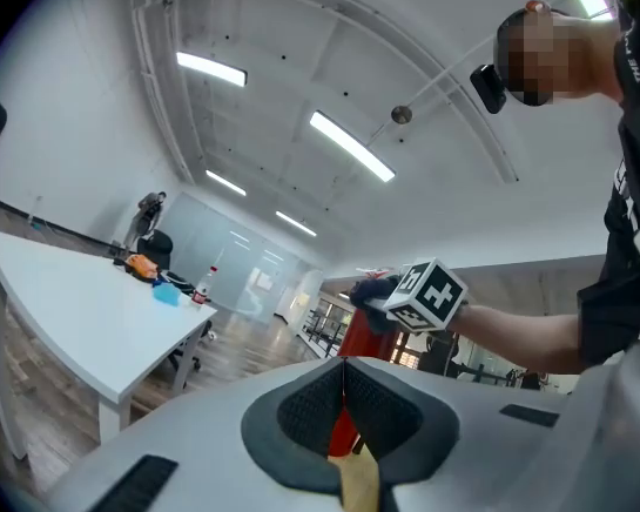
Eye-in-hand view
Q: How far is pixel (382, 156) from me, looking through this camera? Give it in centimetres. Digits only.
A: 277.5
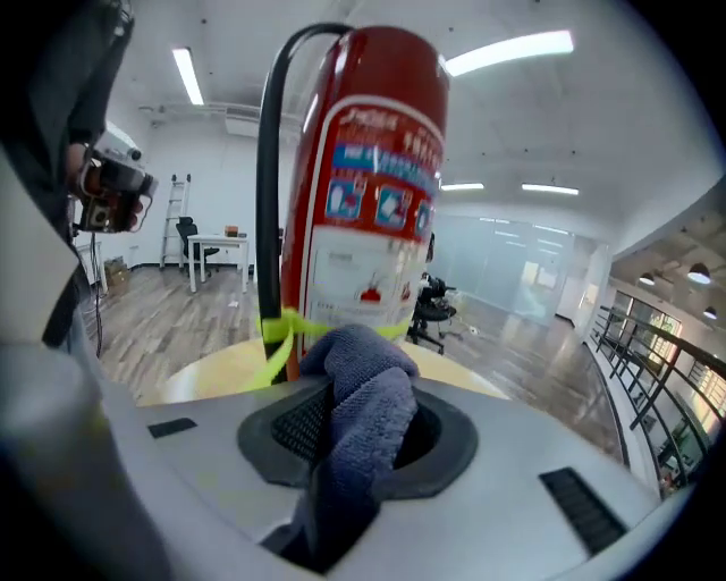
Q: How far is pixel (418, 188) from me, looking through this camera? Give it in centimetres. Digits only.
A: 9.7
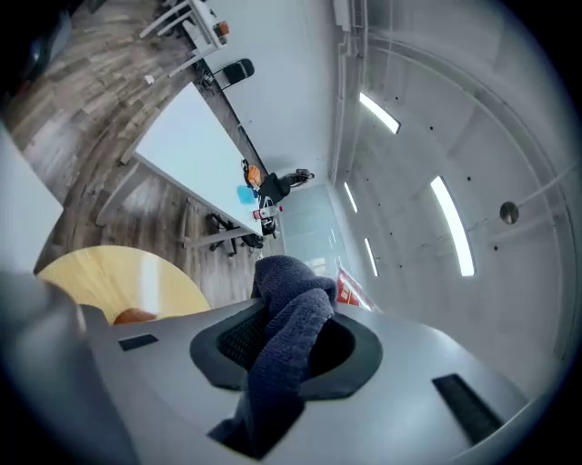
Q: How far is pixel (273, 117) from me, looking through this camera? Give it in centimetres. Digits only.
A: 313.5
